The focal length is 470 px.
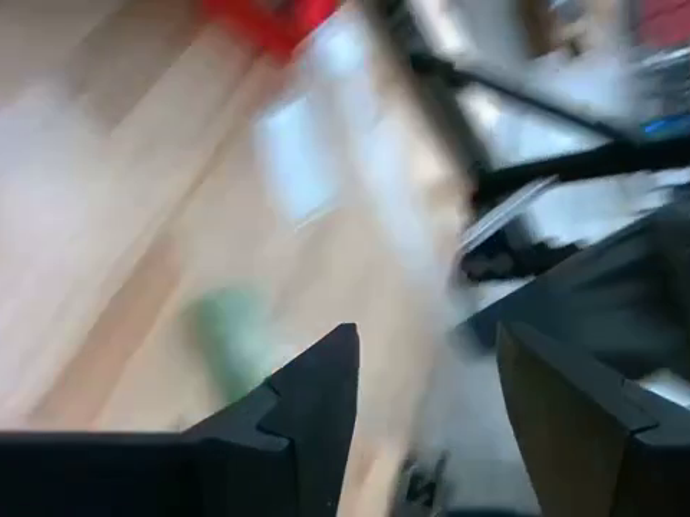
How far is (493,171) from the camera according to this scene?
67.5 centimetres

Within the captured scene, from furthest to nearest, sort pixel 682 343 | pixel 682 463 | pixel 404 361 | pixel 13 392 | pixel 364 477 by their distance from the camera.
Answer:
pixel 404 361, pixel 364 477, pixel 13 392, pixel 682 343, pixel 682 463

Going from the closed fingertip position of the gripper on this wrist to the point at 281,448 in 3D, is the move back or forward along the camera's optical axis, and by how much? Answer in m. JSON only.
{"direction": "back", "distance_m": 0.054}

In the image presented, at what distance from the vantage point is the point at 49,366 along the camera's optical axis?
0.269 meters

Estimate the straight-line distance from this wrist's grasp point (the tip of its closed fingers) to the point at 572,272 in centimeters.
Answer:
7.9

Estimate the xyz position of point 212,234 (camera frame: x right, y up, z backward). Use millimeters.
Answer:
(-96, 17, -351)

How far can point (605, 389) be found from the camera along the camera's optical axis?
6.7cm

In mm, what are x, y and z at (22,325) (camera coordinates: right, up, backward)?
(-170, -35, -261)

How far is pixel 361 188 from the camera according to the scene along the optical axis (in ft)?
1.604

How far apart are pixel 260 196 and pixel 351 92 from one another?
174 millimetres

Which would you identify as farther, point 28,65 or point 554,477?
point 28,65

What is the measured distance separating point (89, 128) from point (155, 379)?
16.1 centimetres

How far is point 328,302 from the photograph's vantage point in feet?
1.436

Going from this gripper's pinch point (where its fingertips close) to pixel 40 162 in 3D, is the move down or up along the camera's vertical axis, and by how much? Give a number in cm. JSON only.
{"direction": "up", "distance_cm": 7.3}

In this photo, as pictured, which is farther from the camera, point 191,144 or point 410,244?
point 410,244

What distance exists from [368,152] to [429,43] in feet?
0.568

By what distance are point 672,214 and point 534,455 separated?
0.392ft

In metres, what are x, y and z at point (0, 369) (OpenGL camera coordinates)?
(-0.175, -0.057, -0.253)

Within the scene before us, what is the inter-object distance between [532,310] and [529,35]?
3.778 metres

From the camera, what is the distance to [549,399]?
0.076 metres

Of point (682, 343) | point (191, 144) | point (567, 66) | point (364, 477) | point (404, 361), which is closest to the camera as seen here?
point (682, 343)

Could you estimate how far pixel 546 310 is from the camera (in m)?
0.157

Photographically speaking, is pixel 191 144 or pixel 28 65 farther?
pixel 191 144

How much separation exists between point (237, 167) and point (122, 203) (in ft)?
0.310

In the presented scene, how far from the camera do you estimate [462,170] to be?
67.4 cm

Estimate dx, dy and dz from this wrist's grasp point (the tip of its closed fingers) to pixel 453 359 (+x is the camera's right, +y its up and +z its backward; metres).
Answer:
(0.123, -0.114, -0.497)

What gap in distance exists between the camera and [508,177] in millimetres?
665
